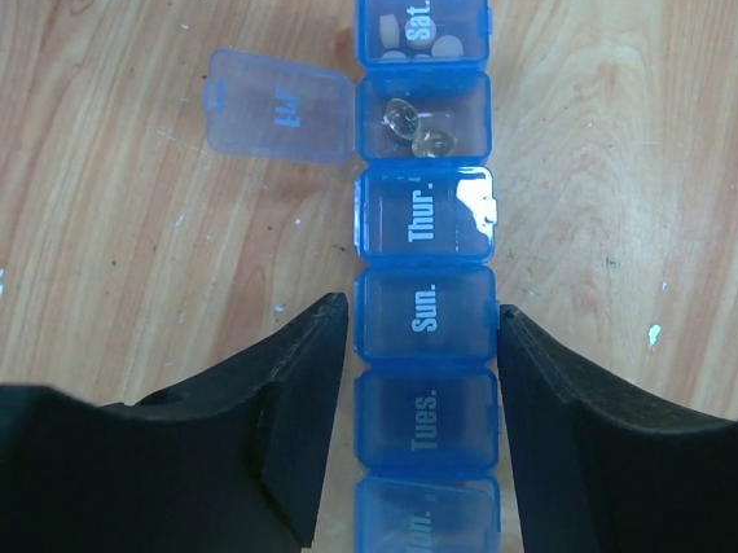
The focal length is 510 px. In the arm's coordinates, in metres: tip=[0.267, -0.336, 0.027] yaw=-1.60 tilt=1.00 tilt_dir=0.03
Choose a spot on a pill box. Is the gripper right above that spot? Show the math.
Pill box: pixel (416, 312)
Where the gripper would land: (419, 309)
Error right in the picture: about 0.000 m
Error up in the picture: about -0.001 m
Picture right, in the arm's axes = (cos(yaw), sin(yaw)) = (cos(-1.60), sin(-1.60)) = (-0.029, -1.000)
Picture up, in the arm's axes = (-sin(yaw), cos(yaw)) = (1.000, -0.029)
Move = error right * picture right + error up * picture up = 0.000 * (-0.029, -1.000) + (-0.001) * (1.000, -0.029) = (-0.001, 0.000) m
Goal = tip + move = (0.267, -0.336) + (-0.001, 0.000) = (0.266, -0.336) m
Distance to move = sqrt((-0.001)^2 + 0.000^2) = 0.001 m
Lined up (within 0.02 m)? 0.001 < 0.02, so yes
